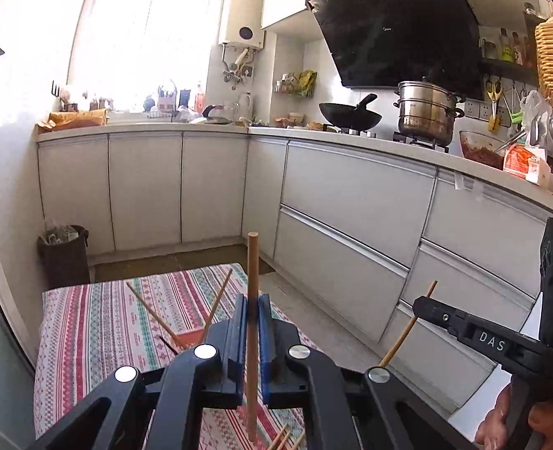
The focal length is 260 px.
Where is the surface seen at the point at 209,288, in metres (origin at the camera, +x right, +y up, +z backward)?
(-0.183, -0.176, -0.676)

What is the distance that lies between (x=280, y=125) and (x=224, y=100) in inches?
19.85

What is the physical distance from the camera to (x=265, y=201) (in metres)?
1.391

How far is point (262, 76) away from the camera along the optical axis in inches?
68.53

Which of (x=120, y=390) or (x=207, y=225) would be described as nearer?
(x=120, y=390)

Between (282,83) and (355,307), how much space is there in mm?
1513

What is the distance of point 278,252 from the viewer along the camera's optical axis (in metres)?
1.338

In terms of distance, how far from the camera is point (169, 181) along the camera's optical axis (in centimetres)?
128.6

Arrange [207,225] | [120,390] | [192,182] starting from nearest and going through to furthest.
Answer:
[120,390] < [192,182] < [207,225]

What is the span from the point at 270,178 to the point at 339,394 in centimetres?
130.1

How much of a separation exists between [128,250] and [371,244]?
4.080 feet

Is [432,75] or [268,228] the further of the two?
[268,228]

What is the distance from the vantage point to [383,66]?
108.8 cm

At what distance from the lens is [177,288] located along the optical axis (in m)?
0.647

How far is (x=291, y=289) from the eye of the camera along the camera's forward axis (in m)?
1.299

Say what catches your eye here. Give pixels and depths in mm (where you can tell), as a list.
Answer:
- striped tablecloth (97, 325): 447 mm
- dark bin (64, 254): 834 mm
- wooden chopstick (253, 275): 125 mm
- orange utensil holder (192, 337)

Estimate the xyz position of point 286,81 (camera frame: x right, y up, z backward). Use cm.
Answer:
(8.7, 102.0, -161.7)

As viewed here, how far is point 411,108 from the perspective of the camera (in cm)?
84.0
